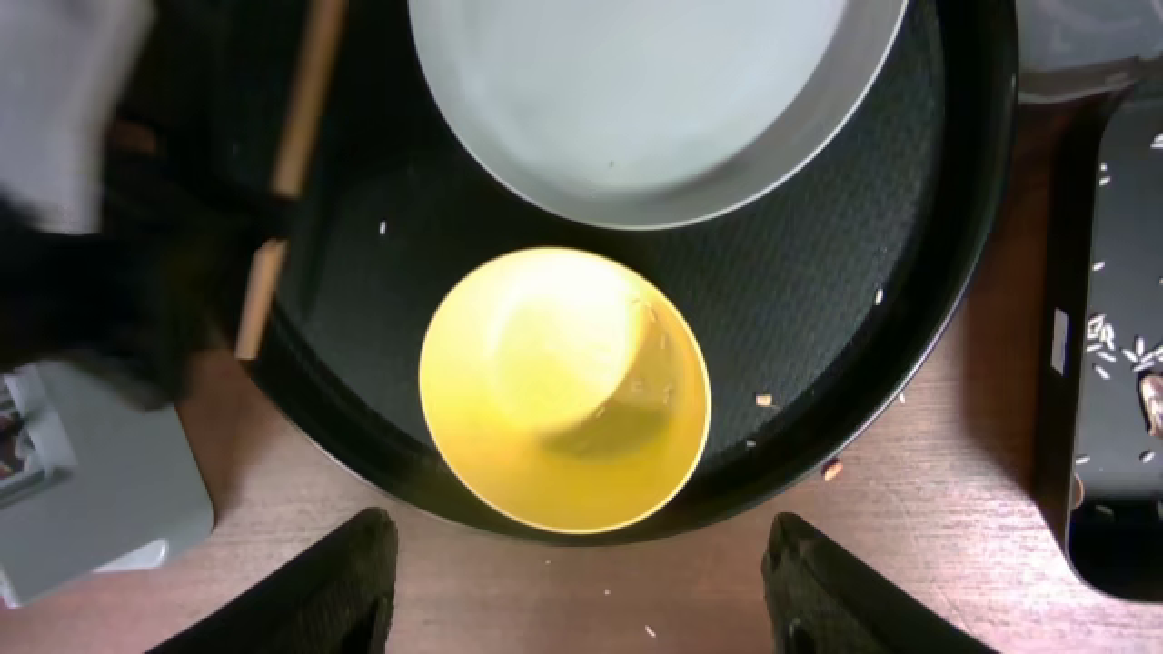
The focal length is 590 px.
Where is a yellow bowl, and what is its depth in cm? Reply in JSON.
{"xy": [566, 393], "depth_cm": 28.5}
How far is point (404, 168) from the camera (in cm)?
28.1
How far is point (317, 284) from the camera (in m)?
0.308
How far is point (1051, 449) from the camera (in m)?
0.230
